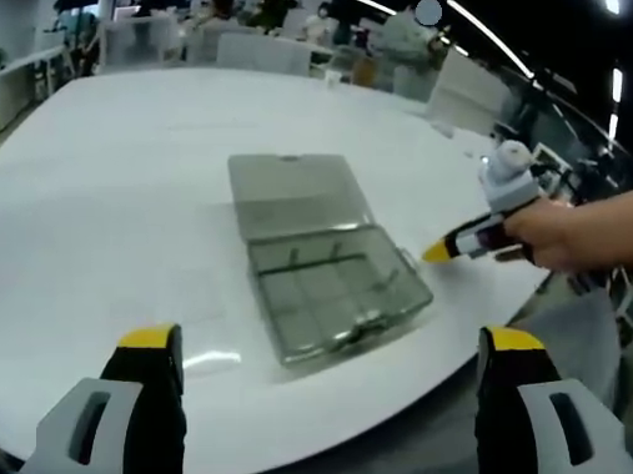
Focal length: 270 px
### depth of the surface at (396,155)
A rough figure will do.
63 centimeters

### what is distance between the surface at (396,155) and the surface at (432,134)
A rough figure will do.
42 centimeters

### From this vantage point, how far off is the surface at (330,140)? A rough figure will do.
58 centimeters

### How far from the camera would you say the surface at (315,0) is? A rough figure will do.
302 centimeters

### What is the distance between the camera and the surface at (265,408)? A rough figure will do.
19 centimeters

### Looking at this photo, what's the depth of the surface at (259,53)? A rough figure will do.
96 centimeters

### If you measured from the camera, how much farther would the surface at (533,129) be than the surface at (432,134)? A rough figure will do.
66 centimeters

